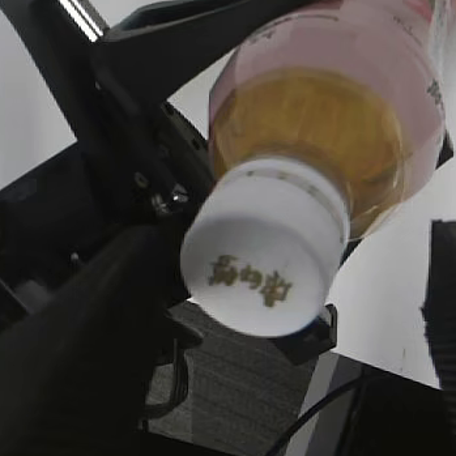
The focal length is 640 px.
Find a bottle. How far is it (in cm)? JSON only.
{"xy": [328, 118], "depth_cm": 12.7}
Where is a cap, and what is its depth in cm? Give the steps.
Pixel: (264, 244)
Edges: (232, 326), (298, 160)
Size in the image = √((298 - 232)² + (326 - 160)²) = 179 px
Actual size ≈ 3.0 cm
Depth = focal length · actual size / size in the image = 640 · 3.0 / 179 = 10.7 cm
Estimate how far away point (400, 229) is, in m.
0.357
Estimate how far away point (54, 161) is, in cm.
18.2
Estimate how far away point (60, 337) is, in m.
0.081
